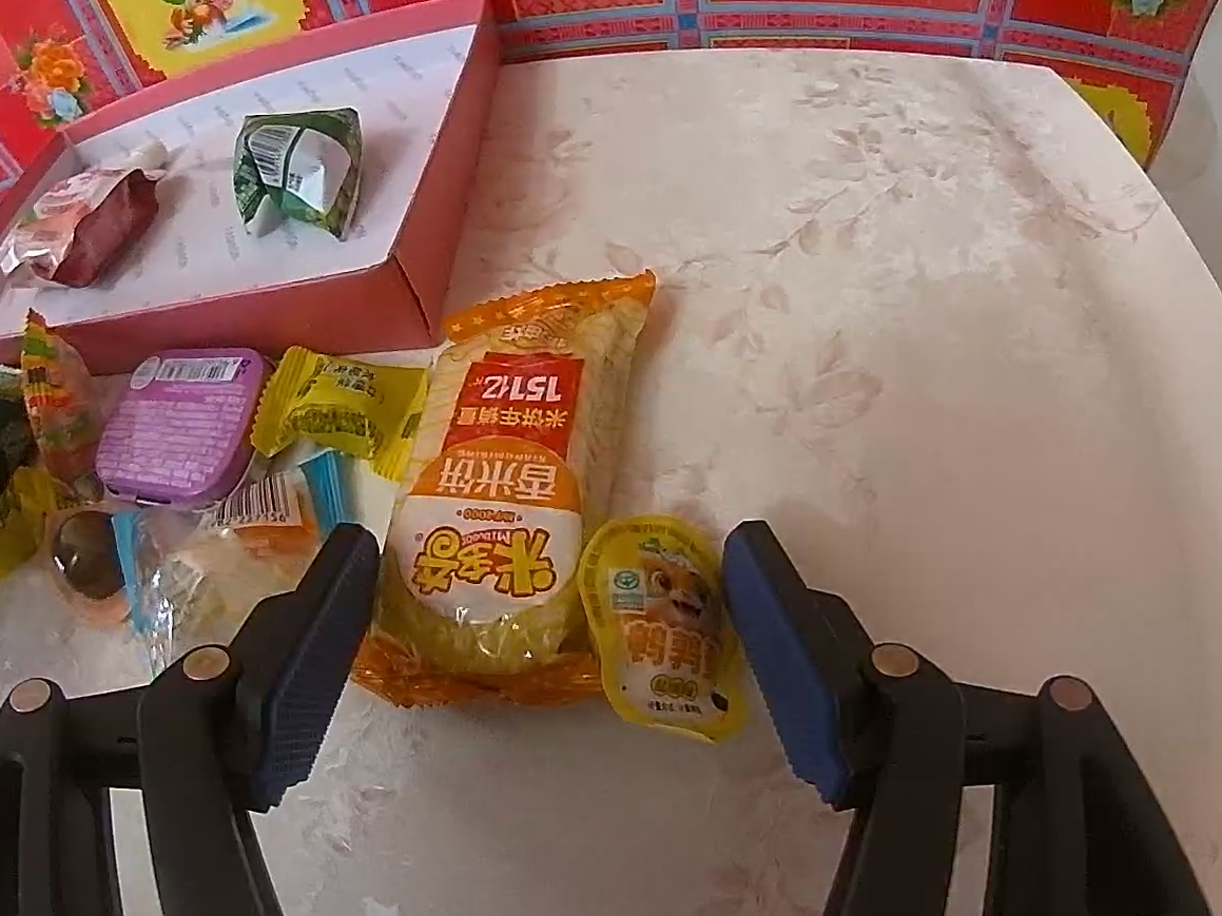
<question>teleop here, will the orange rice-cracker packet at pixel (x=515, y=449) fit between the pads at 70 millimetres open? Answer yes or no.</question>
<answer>yes</answer>
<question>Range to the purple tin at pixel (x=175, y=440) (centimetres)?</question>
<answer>That's 14.4 centimetres.</answer>
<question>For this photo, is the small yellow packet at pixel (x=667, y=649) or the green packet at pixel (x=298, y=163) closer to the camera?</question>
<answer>That's the small yellow packet.</answer>
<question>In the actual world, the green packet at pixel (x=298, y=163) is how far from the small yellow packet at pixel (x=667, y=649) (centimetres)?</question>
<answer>18.0 centimetres</answer>
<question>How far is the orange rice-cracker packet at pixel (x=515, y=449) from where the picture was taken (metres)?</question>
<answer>It's roughly 0.121 metres from the lens.</answer>
